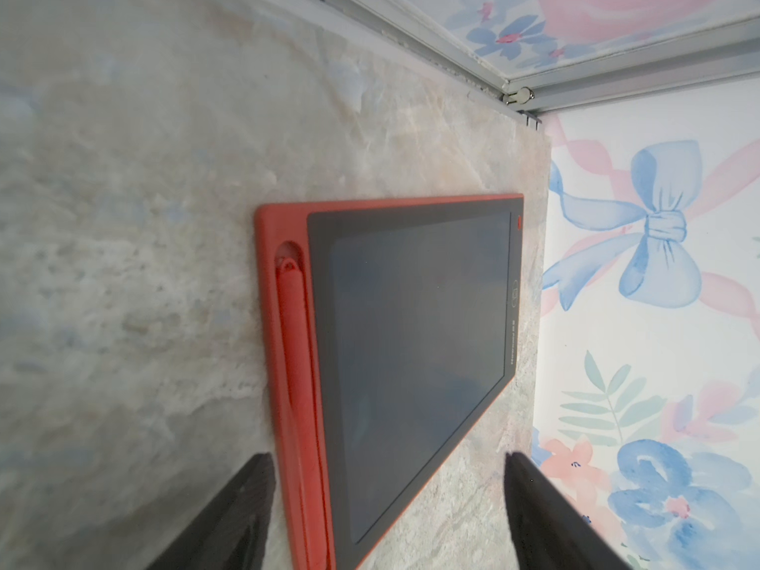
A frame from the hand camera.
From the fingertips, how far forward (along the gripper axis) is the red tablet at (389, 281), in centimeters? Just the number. 6.5
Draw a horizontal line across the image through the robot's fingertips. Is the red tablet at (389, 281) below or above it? Above.
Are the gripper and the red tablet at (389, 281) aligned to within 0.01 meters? No.
